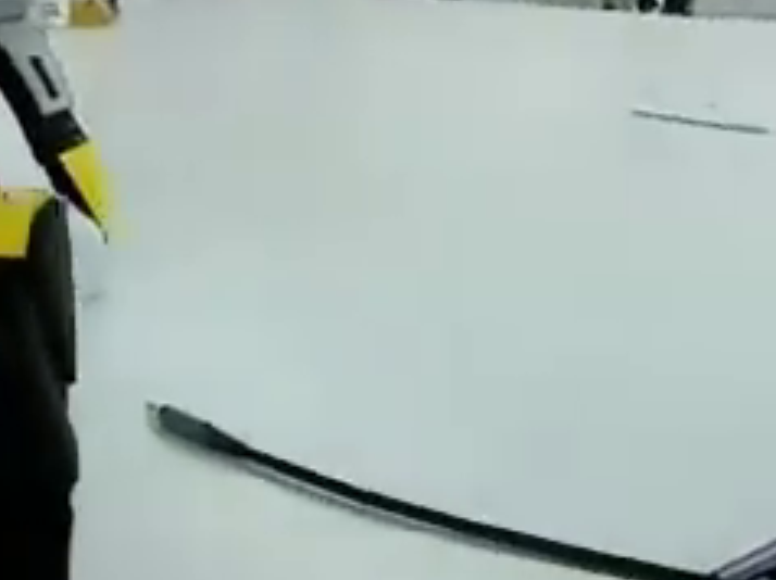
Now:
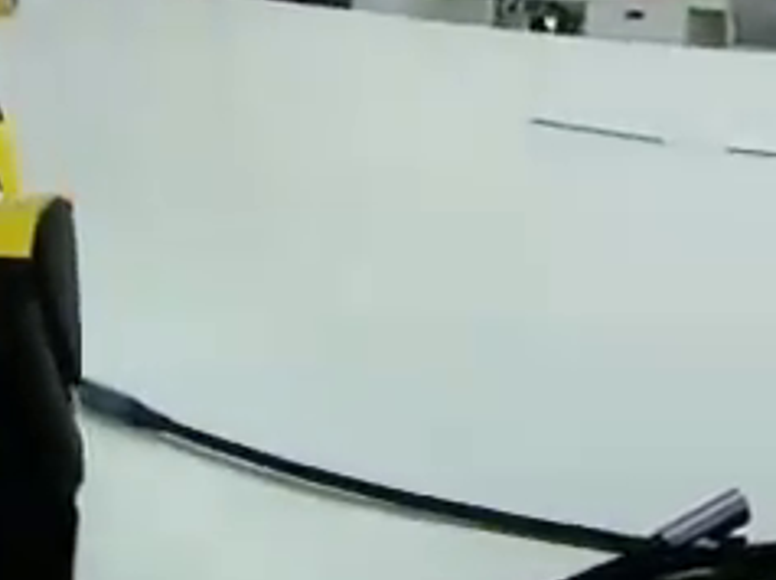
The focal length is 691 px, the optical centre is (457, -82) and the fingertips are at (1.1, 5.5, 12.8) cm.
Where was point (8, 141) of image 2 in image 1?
[94, 164]
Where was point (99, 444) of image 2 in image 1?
[172, 465]
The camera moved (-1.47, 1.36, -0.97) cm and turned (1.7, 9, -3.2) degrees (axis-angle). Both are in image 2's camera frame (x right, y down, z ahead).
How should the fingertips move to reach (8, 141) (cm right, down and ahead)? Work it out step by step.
In image 1: (94, 164)
Lens distortion: too large to triangulate
Depth ~ 25.9 cm
Right of the camera ~ -21.0 cm
Down from the camera ~ 10.4 cm
Offset = (right, down, depth) - fingertips = (-21.0, 10.4, 25.9) - (1.1, 5.5, 12.8) = (-22.1, 4.9, 13.1) cm
Between the fingers? no
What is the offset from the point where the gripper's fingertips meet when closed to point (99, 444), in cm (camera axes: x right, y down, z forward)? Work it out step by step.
In image 1: (172, 465)
Lens distortion: noticeable, but triangulation still works here
Without the rotation = (172, 465) rotated by (-1.7, -9, 3.2) degrees = (-10, 528)
Parallax in x = -10 - 99 = -109 px
Pixels from centre = -10 - 457 = -467 px
Depth = (focal length * move right - pixels from centre * move ahead) / parallax = (691 * (-1.47) - (-467) * (-0.97)) / (-109) = (-1015.77 - 452.99) / (-109) = -1468.76 / (-109) = 13.5 cm
Right of the camera ~ -10.4 cm
Down from the camera ~ 15.3 cm
Offset = (right, down, depth) - fingertips = (-10.4, 15.3, 13.5) - (1.1, 5.5, 12.8) = (-11.5, 9.8, 0.7) cm
Between the fingers? no
